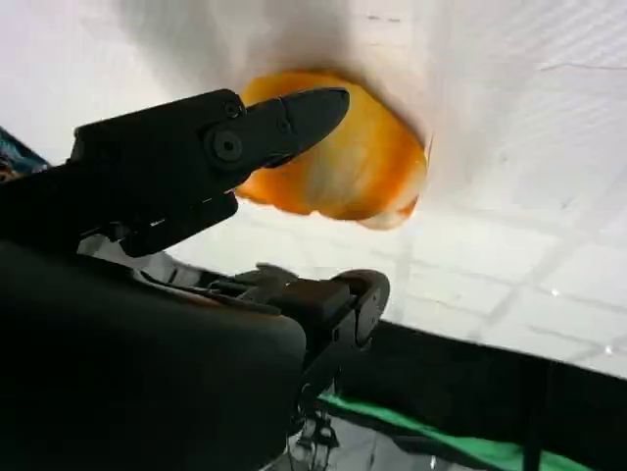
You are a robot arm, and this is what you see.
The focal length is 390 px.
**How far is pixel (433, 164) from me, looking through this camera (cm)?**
19.1 centimeters.

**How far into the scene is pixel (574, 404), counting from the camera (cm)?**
68.0 centimeters.

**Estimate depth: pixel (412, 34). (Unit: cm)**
13.2 centimeters.

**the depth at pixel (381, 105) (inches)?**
6.2 inches.

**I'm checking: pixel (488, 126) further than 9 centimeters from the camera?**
Yes.

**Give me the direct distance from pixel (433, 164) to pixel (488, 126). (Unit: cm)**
3.7 centimeters.

